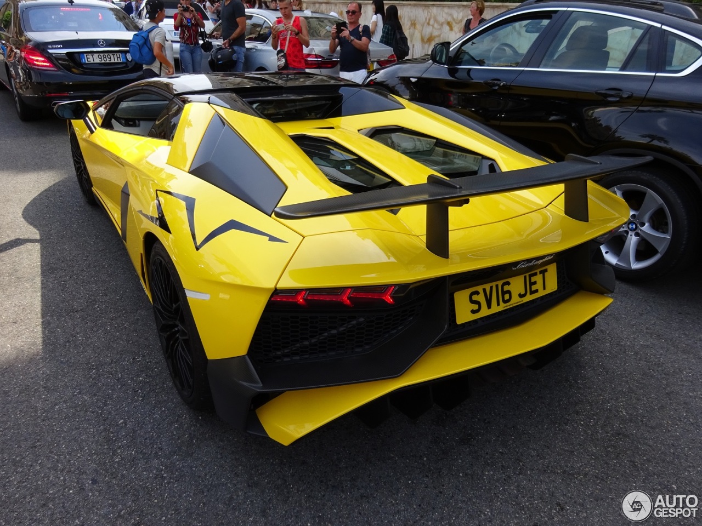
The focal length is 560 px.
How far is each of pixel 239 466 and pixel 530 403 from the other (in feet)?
4.25

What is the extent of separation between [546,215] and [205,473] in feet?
5.41

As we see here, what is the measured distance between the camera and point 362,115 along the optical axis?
321 cm

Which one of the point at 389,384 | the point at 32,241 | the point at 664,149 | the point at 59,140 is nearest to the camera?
the point at 389,384

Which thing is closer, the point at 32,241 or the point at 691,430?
the point at 691,430

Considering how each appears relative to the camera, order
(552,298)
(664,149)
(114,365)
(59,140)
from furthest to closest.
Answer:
(59,140)
(664,149)
(114,365)
(552,298)

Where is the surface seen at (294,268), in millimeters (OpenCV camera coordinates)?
(-176, 18, 1733)

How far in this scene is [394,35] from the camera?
865 centimetres

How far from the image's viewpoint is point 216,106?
2574mm

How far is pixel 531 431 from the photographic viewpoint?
2340 millimetres

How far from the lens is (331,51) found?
277 inches

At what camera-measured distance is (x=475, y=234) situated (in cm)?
200

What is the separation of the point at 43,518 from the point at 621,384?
2.47 metres

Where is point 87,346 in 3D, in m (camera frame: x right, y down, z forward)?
(-1.37, 0.43, 2.90)

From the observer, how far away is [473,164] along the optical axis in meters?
2.78

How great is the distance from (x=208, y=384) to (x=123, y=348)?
0.96m

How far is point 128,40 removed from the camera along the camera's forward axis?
754cm

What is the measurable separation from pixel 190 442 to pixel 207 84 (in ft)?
6.08

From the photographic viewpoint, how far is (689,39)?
3373 mm

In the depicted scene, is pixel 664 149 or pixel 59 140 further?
pixel 59 140

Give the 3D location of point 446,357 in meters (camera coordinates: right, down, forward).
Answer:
(0.33, 0.33, 1.93)

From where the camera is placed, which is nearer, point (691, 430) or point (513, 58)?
point (691, 430)

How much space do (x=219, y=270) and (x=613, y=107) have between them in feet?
9.39
